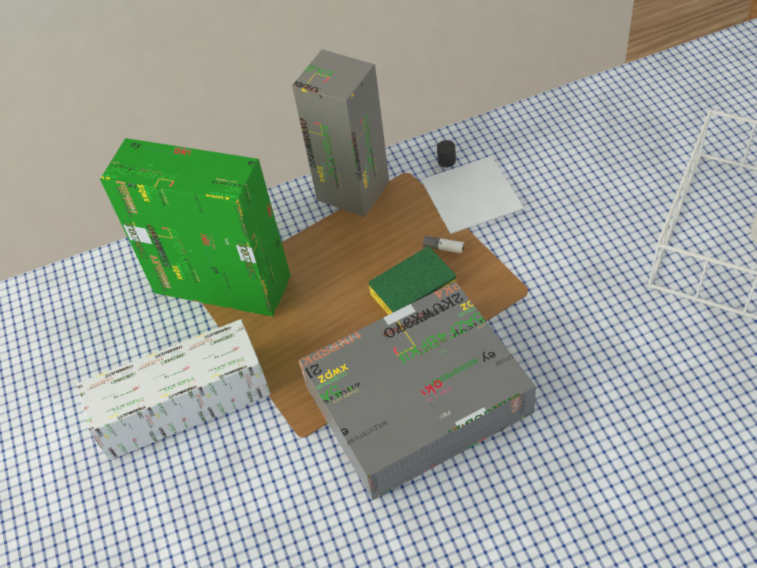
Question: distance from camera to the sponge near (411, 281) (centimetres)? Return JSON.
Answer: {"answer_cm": 113.9}

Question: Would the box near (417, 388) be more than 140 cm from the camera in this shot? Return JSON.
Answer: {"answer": false}

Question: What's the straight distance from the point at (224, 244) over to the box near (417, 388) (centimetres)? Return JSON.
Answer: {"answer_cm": 26.8}

